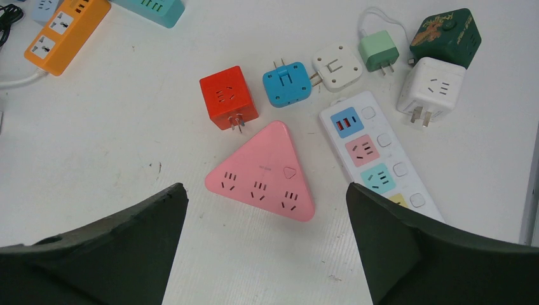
- If I nudge the white plug at x=433, y=84 away from the red cube socket at x=223, y=86, which way does it travel in the photo, left or right?
- right
- To place a cup beside the white plug at x=433, y=84 on the side away from the pink triangular socket at x=259, y=178, should it go left or right of the white plug at x=433, y=84 in the image?
- right
